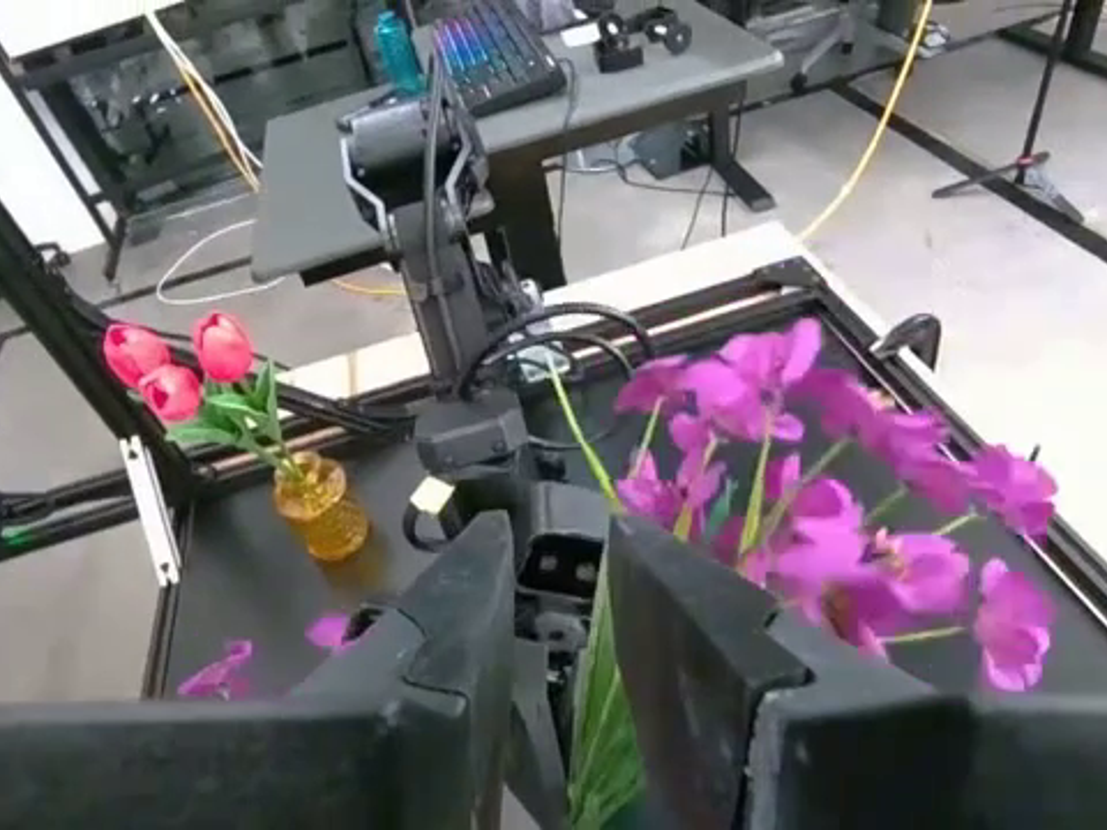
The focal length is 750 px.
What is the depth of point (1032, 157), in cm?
235.1
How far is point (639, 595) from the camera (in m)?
0.088
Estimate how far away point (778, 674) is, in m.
0.061
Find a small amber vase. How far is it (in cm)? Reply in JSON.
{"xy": [317, 506], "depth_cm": 68.4}
